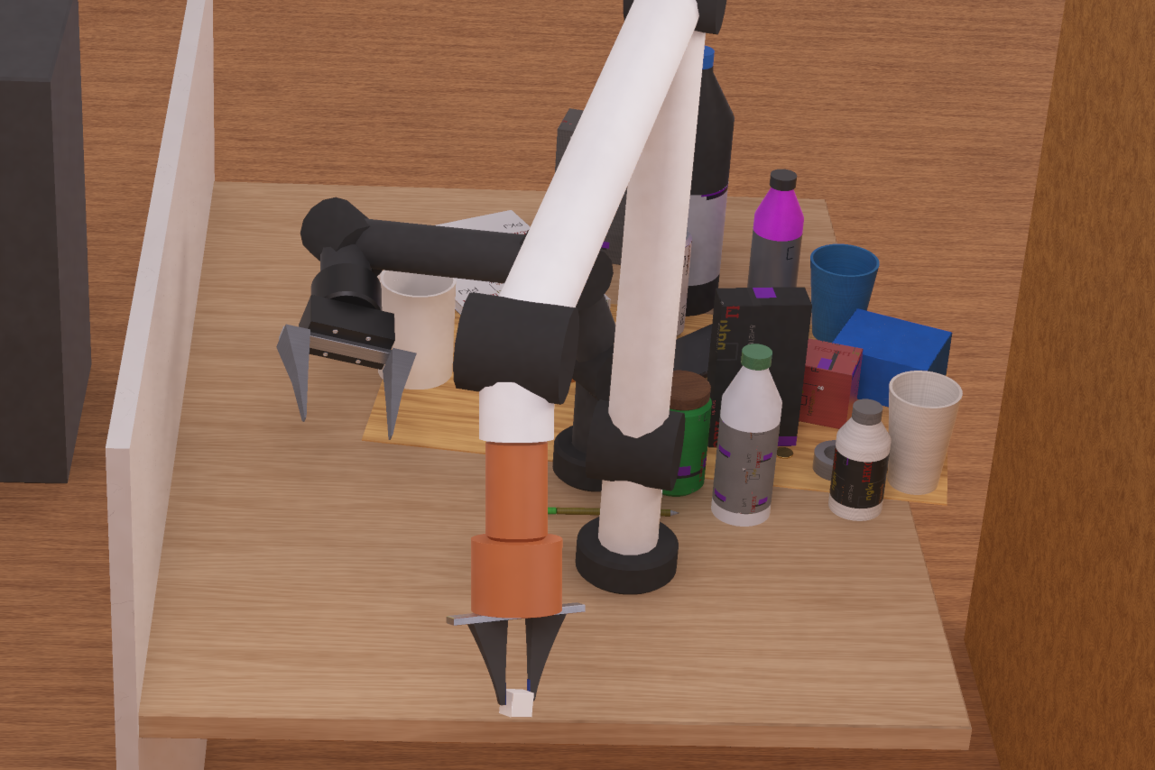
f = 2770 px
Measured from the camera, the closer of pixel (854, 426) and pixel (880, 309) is pixel (854, 426).
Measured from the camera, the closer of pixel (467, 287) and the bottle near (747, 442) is the bottle near (747, 442).
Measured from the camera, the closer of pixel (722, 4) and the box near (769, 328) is pixel (722, 4).
